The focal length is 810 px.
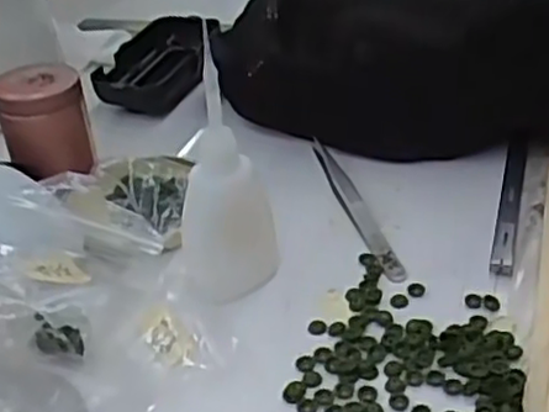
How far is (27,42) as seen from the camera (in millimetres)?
501

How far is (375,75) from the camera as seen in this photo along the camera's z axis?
1.605 feet

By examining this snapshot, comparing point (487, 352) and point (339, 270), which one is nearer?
point (487, 352)

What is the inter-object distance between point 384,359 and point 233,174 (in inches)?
4.07

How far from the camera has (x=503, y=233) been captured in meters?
0.40

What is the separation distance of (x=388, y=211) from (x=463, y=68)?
0.354 feet

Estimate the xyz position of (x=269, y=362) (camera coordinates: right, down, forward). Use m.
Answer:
(-0.001, 0.066, 0.344)

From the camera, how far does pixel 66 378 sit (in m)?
0.34

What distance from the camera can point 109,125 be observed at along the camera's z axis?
0.54 metres

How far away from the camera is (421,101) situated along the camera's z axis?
1.649ft

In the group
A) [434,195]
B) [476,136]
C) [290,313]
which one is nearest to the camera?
[290,313]

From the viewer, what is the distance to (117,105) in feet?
1.76

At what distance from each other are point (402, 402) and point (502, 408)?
4.0cm

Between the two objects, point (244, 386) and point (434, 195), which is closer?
point (244, 386)

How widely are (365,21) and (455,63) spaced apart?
0.06m

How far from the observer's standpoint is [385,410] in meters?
0.32

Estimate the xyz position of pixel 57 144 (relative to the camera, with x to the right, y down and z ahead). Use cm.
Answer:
(-11.4, -3.2, 44.8)

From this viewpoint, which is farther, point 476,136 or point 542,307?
point 476,136

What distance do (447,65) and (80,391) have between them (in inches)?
10.73

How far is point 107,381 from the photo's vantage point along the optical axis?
1.115 ft

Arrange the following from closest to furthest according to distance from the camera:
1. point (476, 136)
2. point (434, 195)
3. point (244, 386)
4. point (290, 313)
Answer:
point (244, 386)
point (290, 313)
point (434, 195)
point (476, 136)

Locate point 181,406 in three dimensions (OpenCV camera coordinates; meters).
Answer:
(-0.036, 0.080, 0.328)

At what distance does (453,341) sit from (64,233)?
186mm
